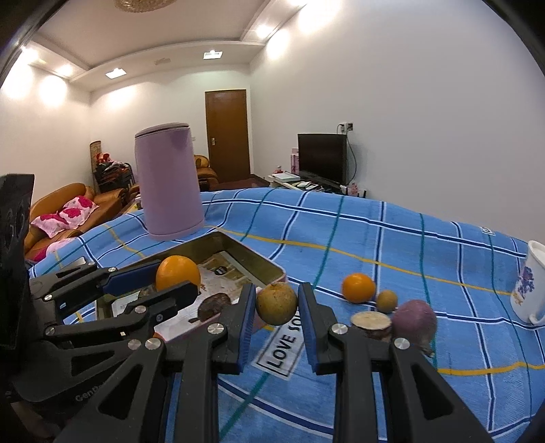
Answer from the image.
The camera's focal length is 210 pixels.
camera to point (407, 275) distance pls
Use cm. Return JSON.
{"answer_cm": 25.2}
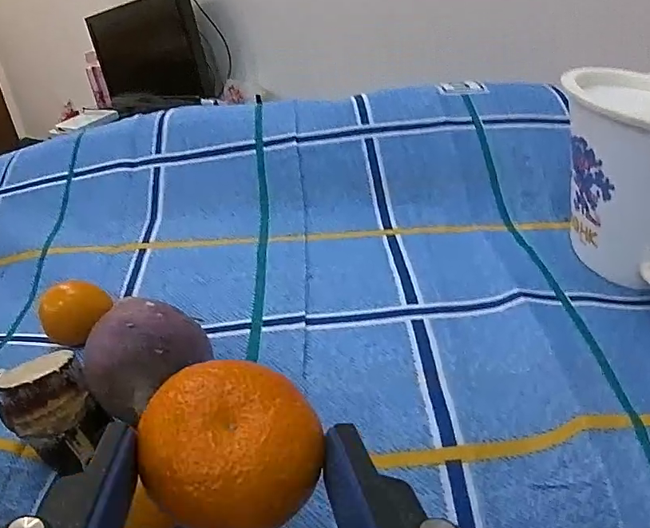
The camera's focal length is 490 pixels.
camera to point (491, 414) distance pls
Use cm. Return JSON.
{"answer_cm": 17.1}
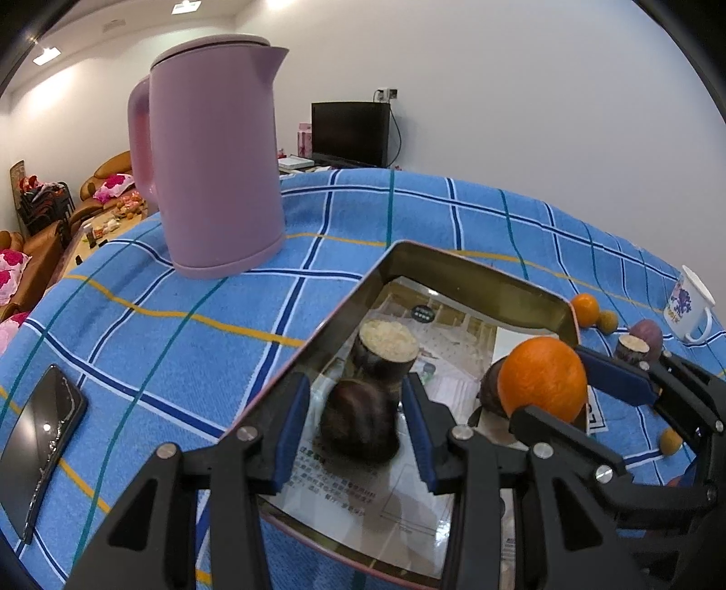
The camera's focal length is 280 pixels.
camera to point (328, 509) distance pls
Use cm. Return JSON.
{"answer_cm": 10.6}
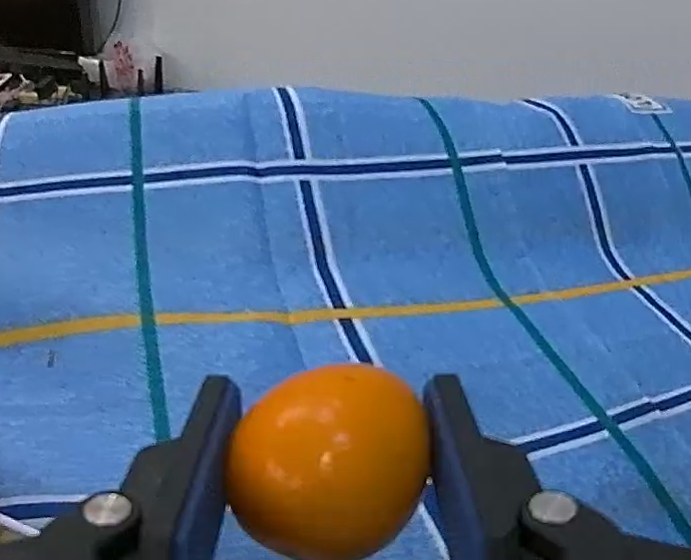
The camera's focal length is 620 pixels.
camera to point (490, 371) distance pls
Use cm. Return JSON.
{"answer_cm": 23.6}
